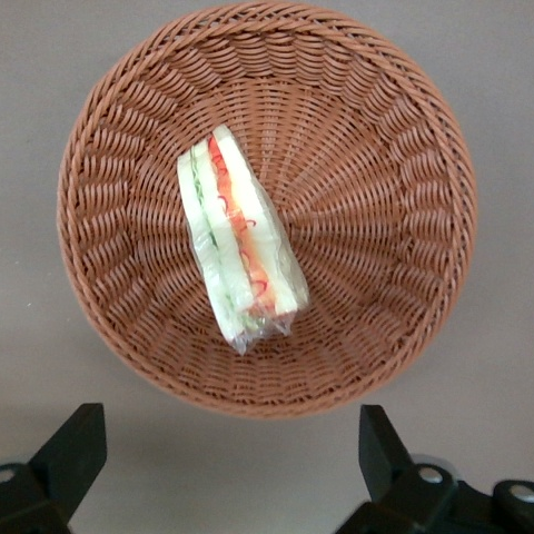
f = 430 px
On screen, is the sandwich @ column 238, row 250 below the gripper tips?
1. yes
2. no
2

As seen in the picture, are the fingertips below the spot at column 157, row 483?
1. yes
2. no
2

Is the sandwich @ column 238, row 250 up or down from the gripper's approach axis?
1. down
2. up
2

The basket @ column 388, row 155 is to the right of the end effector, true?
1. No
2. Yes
2

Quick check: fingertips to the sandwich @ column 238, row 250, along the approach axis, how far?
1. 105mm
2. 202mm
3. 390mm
1

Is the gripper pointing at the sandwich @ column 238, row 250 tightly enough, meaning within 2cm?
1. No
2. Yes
1

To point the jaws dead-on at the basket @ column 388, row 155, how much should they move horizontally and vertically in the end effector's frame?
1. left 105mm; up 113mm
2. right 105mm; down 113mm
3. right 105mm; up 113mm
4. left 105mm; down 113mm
3

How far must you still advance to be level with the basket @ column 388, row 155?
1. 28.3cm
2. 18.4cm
2

